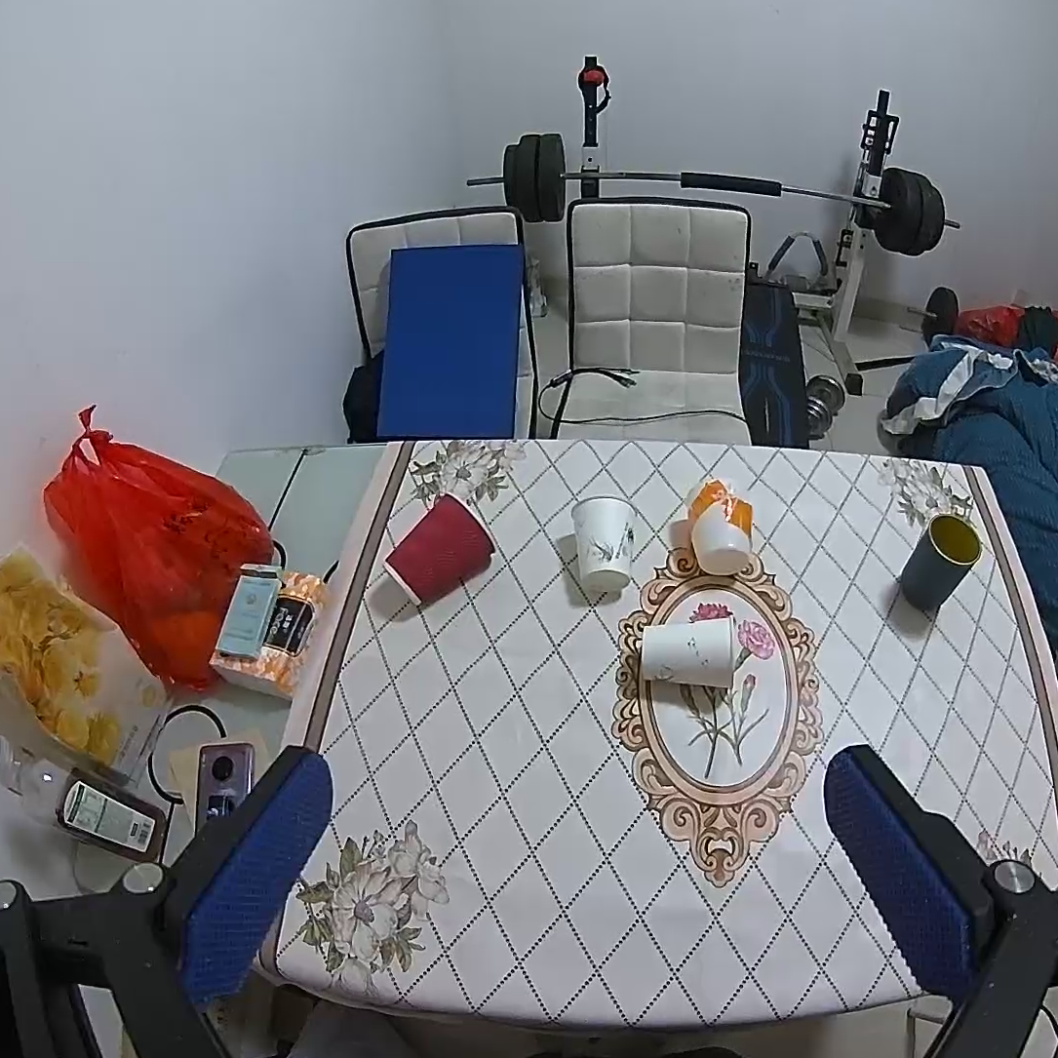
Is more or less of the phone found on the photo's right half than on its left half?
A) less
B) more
A) less
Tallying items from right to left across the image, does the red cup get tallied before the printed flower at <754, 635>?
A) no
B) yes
A) no
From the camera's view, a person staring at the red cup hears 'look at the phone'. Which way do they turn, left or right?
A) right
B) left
B) left
